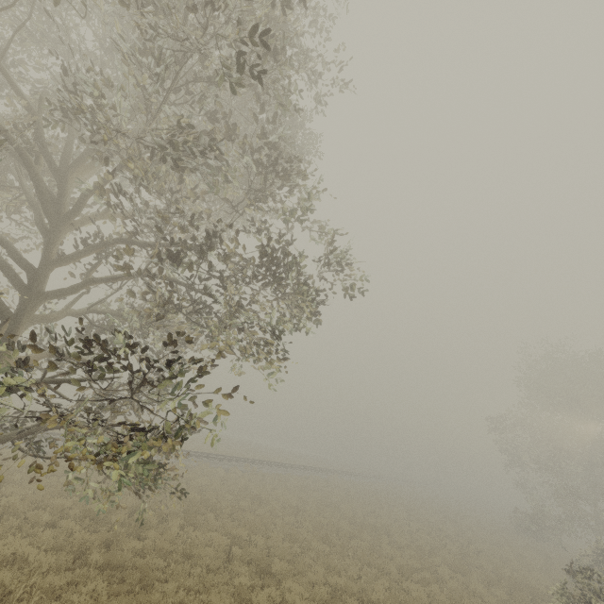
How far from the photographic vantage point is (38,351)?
14.9 ft

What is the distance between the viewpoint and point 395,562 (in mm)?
13820

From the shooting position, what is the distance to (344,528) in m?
17.1

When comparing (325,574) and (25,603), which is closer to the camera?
(25,603)

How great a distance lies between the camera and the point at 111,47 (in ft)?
30.2

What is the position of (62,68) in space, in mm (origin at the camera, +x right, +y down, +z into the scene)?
(-4759, -4647, 6008)

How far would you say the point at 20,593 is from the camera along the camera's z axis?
6480 millimetres

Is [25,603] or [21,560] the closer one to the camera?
[25,603]

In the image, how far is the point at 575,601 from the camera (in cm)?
1061

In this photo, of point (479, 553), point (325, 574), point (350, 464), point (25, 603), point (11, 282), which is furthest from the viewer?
point (350, 464)

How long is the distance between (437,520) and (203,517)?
21782 millimetres

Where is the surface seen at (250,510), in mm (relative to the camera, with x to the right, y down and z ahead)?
(-2797, 11316, 16422)

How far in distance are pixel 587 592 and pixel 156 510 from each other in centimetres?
1657

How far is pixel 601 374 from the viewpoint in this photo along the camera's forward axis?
27.9 metres

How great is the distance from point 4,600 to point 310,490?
22151 mm

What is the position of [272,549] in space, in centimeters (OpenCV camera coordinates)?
(-120, 1004, 1223)

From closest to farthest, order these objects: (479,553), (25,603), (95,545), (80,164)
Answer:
(25,603), (80,164), (95,545), (479,553)

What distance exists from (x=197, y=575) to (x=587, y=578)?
13.8 metres

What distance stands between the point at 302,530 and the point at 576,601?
1072 cm

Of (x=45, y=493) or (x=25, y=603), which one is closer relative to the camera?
(x=25, y=603)

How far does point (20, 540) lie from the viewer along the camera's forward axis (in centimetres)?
813

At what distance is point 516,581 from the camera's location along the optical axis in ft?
51.0
